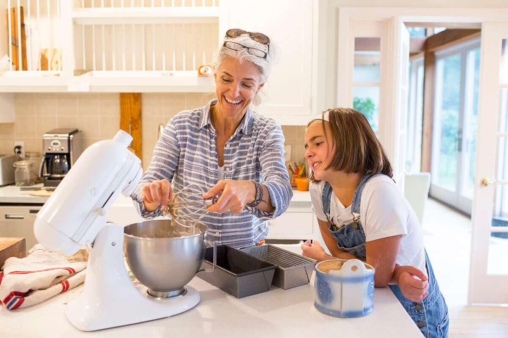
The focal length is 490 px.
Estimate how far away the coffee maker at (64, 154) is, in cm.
329.7
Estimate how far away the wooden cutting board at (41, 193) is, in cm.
305.5
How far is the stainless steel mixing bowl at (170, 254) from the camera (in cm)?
118.8
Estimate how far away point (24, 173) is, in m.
3.355
